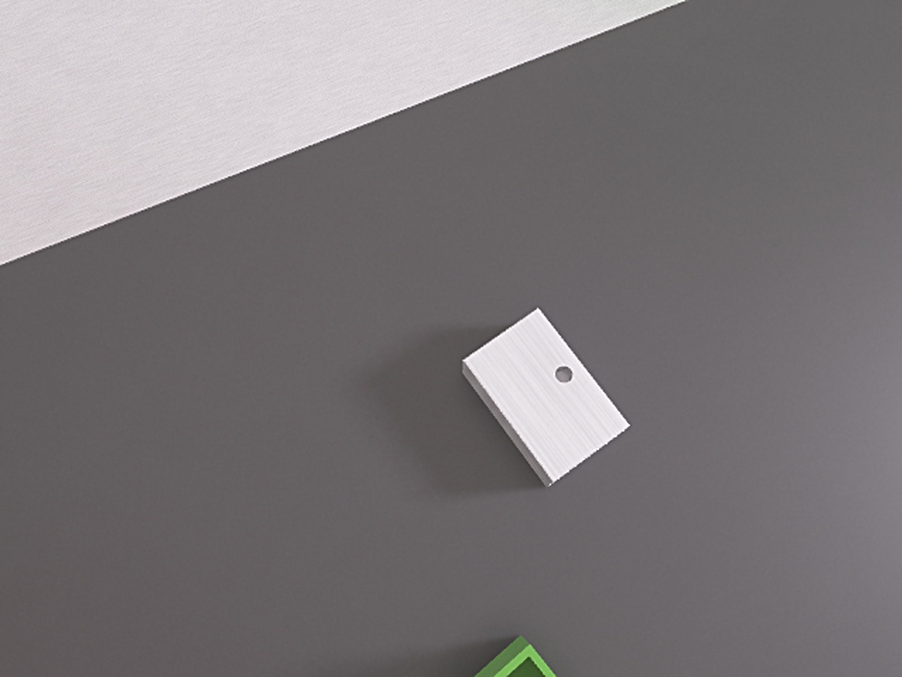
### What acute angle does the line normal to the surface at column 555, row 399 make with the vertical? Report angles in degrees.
0°

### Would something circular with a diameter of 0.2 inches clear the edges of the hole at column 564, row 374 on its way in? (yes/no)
Yes

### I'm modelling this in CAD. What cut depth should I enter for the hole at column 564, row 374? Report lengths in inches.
0.4 inches

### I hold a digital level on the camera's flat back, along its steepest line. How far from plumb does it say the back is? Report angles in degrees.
74°

